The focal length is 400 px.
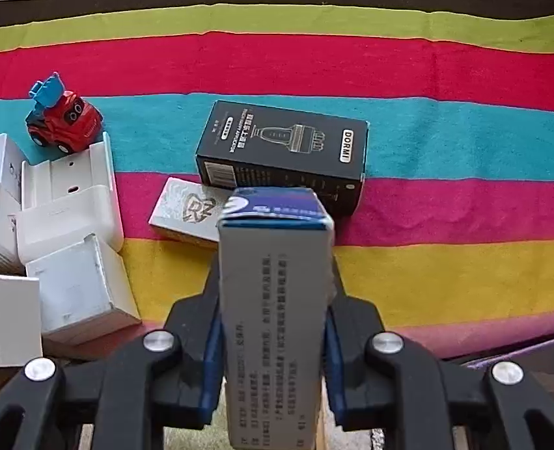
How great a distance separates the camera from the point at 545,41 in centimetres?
27.7

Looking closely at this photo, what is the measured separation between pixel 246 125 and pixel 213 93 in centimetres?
7.8

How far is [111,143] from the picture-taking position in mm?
247

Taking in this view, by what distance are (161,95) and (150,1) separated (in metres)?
0.13

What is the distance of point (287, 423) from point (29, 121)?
9.89 inches

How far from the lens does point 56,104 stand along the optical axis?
0.22 meters

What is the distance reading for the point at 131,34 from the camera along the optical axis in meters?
0.30

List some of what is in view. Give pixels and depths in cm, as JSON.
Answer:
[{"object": "red toy truck", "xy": [65, 121], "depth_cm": 22.3}, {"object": "black box", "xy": [282, 153], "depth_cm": 19.3}, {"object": "small cream box", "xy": [184, 211], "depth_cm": 20.7}]

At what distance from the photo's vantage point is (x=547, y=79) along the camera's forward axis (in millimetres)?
263

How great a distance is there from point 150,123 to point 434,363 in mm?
234

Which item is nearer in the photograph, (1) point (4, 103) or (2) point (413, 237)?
(2) point (413, 237)

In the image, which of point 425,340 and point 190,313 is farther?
point 425,340

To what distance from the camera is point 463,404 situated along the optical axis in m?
0.07

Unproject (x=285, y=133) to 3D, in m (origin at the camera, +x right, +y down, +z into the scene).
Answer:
(0.004, -0.046, 0.198)

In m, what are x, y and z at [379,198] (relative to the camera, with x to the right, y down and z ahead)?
(0.059, -0.014, 0.225)

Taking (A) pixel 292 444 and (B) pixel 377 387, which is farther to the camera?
(A) pixel 292 444

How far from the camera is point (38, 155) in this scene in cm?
24.6

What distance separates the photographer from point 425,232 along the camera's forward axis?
0.21 meters
